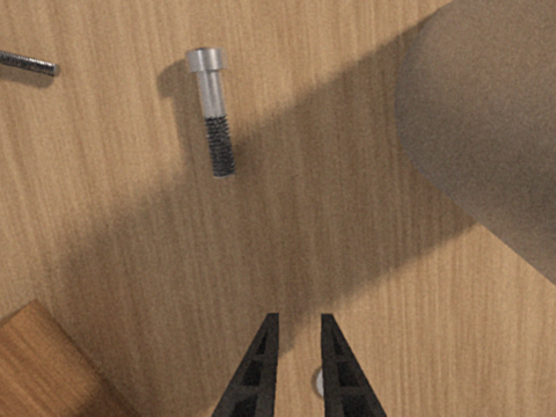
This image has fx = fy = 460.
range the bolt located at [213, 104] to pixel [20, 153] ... 68 millimetres
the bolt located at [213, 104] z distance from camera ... 135 millimetres
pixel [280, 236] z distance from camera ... 156 millimetres
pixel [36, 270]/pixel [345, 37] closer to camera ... pixel [345, 37]
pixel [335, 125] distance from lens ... 145 millimetres
